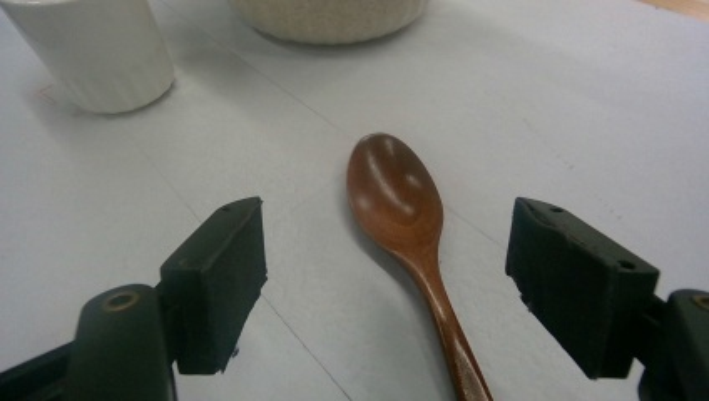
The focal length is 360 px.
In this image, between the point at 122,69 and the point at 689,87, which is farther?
the point at 689,87

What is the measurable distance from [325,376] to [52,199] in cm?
16.3

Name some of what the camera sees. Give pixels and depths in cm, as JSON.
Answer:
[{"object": "container", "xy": [326, 17], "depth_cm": 23.1}, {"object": "cup", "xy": [92, 50], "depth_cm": 18.5}, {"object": "spoon", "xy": [402, 201], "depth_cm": 16.6}]

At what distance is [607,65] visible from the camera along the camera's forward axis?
25.5cm

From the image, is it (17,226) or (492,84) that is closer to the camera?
(17,226)

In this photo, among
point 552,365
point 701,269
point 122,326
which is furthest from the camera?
point 701,269

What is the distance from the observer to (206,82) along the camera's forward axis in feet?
0.792

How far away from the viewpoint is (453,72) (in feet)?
0.818

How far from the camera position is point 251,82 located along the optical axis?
242 mm

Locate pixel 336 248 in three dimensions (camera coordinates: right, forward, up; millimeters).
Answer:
(-8, 167, -22)

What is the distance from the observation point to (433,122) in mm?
218

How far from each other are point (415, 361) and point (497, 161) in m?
0.118

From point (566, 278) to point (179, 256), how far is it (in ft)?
0.261

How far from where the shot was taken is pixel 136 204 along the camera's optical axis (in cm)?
18.1

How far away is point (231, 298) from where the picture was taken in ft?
0.247

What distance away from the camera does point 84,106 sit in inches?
8.33

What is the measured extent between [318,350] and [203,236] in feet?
0.274

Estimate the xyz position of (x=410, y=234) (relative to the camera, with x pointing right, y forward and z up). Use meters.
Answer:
(0.025, 0.160, -0.015)
